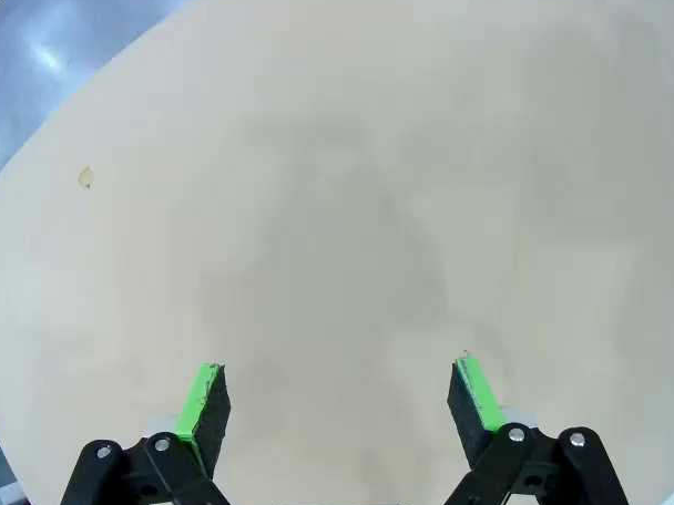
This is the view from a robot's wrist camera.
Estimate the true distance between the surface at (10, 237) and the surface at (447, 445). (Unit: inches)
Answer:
16.5 in
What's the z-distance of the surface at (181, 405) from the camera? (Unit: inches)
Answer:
10.2 in
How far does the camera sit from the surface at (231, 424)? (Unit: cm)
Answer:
25.1 cm
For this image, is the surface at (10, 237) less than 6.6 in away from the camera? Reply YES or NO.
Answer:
NO
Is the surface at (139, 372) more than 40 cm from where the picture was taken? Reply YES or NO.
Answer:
NO
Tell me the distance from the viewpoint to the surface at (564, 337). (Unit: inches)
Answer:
9.3 in
